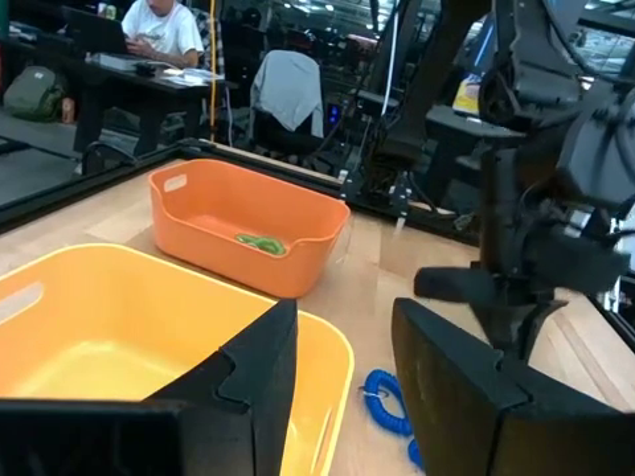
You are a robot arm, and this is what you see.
Ranking the surface at (x=95, y=31) and the surface at (x=414, y=120) by depth, the farther comes out as the surface at (x=95, y=31).
From where the picture was taken, the surface at (x=21, y=184) is about 97.7 inches away.
The straight-line distance between the surface at (x=21, y=184) and the surface at (x=29, y=376) is 108.9 inches.
The surface at (x=52, y=332) and the surface at (x=242, y=68) are 103.4 inches apart.
The camera is separated from the surface at (x=371, y=175) by 29.2 inches.
